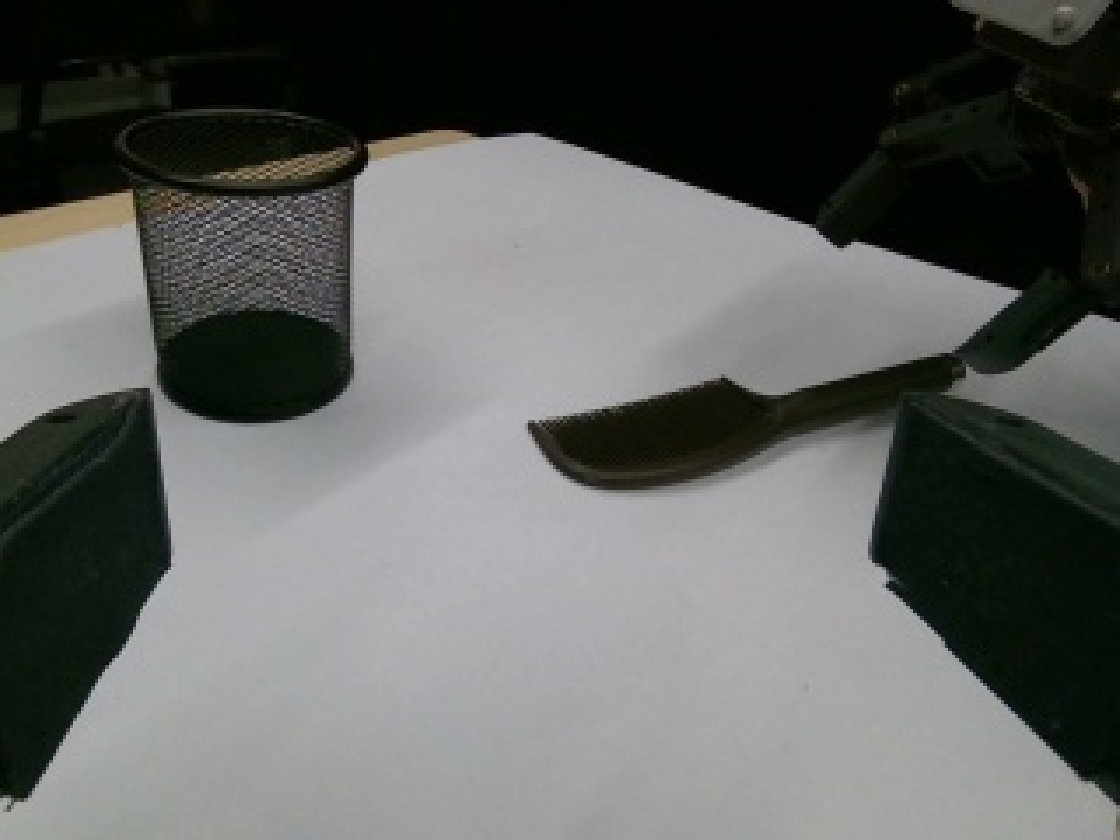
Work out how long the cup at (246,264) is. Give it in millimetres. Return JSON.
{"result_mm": 128}

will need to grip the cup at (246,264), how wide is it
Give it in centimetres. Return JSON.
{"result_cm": 7.3}

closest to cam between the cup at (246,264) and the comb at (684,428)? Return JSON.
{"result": "cup"}

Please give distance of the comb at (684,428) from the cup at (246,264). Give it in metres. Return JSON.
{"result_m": 0.186}

